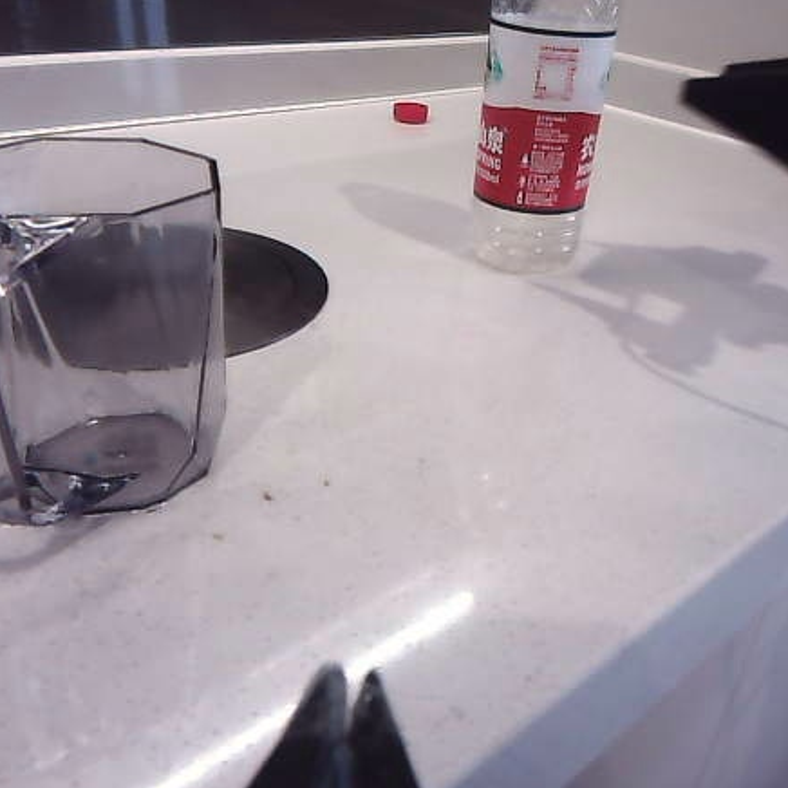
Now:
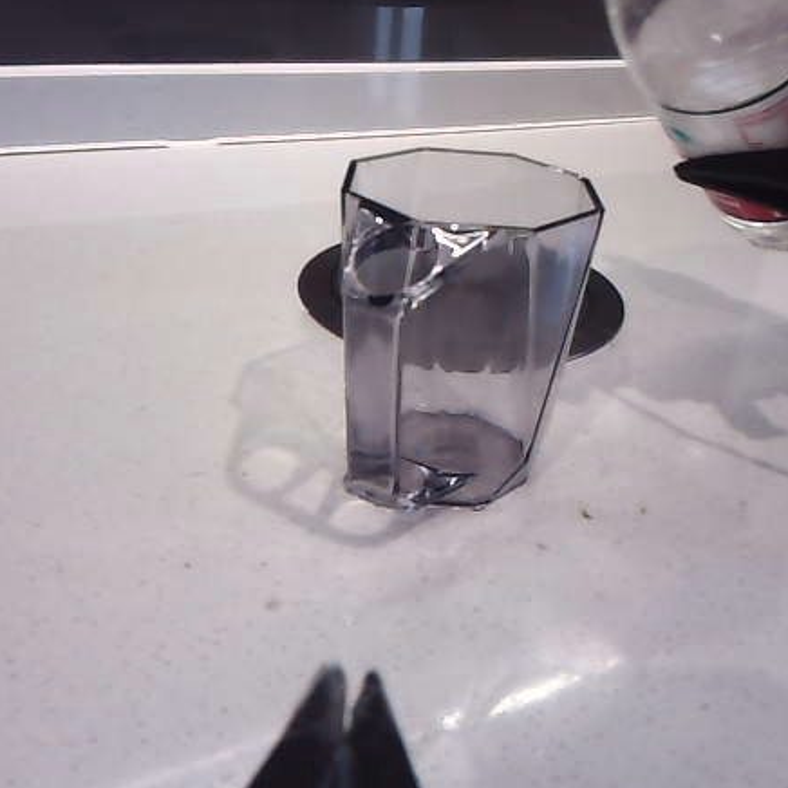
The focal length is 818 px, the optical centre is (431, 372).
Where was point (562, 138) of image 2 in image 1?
[285, 123]
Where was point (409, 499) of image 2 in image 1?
[52, 513]
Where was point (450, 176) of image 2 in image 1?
[77, 166]
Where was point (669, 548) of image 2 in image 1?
[347, 516]
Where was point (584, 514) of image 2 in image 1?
[266, 496]
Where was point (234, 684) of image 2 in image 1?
out of view
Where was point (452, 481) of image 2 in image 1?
[107, 486]
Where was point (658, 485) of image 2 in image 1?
[344, 456]
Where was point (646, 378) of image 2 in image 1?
[343, 354]
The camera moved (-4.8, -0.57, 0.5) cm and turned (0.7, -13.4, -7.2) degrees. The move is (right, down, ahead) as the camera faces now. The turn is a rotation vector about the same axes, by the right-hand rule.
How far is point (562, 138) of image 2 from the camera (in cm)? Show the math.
Same point in image 1: (285, 123)
Lens distortion: small
With the camera's turn undone = (285, 123) rotated by (-0.7, 13.4, 7.2) degrees = (509, 132)
Parallax in x = 509 − 562 = -53 px
Pixels from centre = 509 − 431 = 78 px
Depth = (focal length × move right − pixels from centre × move ahead) / parallax = (818 × (-4.8) − 78 × 0.5) / (-53) = (-3926.4 − 39) / (-53) = -3965.4 / (-53) = 74.8 cm
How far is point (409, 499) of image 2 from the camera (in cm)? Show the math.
Same point in image 1: (52, 513)
Lens distortion: small
With the camera's turn undone = (52, 513) rotated by (-0.7, 13.4, 7.2) degrees = (251, 479)
Parallax in x = 251 − 409 = -158 px
Pixels from centre = 251 − 431 = -180 px
Depth = (focal length × move right − pixels from centre × move ahead) / parallax = (818 × (-4.8) − (-180) × 0.5) / (-158) = (-3926.4 − (-90)) / (-158) = -3836.4 / (-158) = 24.3 cm
